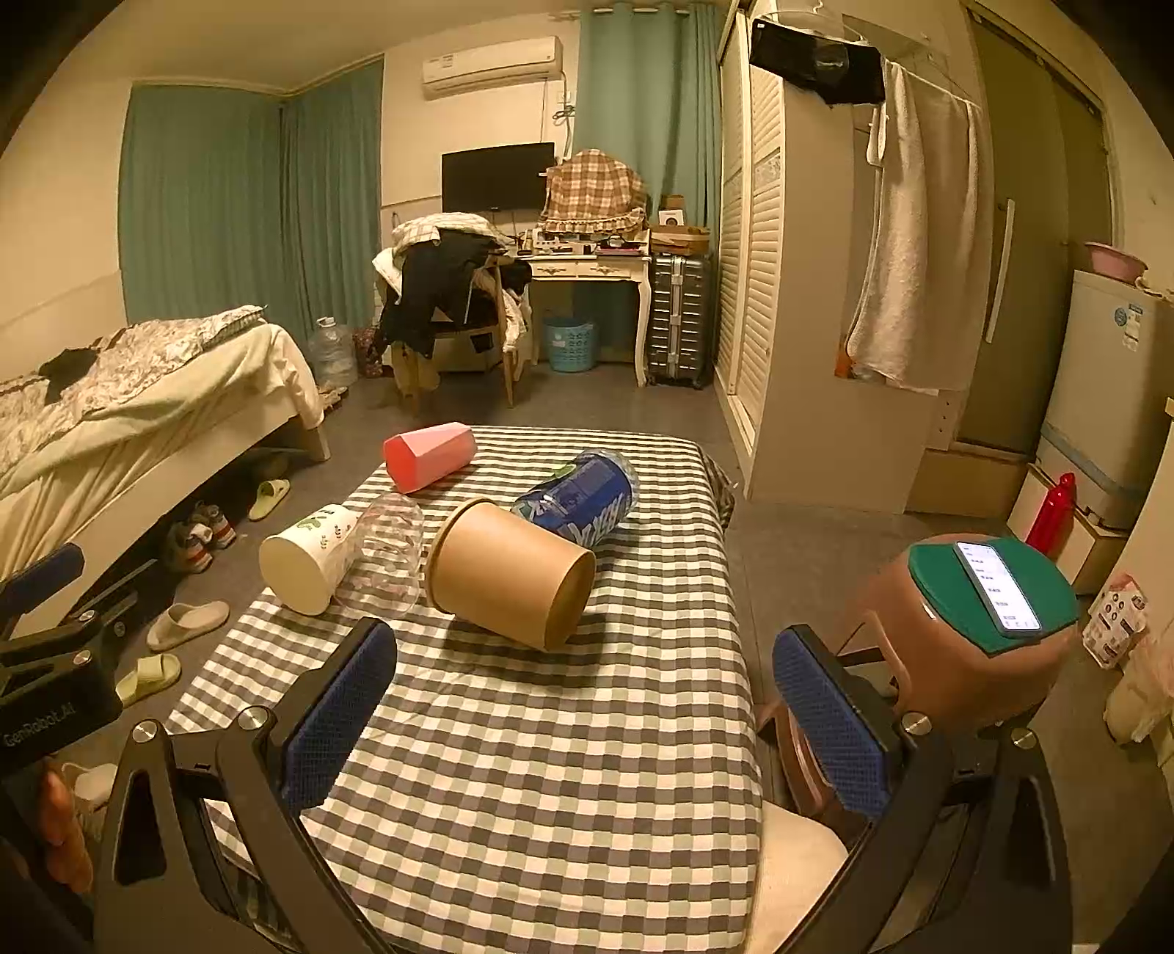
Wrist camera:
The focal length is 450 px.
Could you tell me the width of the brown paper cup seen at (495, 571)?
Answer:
72 mm
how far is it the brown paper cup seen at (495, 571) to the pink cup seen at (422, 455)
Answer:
Roughly 225 mm.
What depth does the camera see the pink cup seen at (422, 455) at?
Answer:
Roughly 437 mm from the viewpoint.
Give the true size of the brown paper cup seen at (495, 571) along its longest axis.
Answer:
I'd say 107 mm.
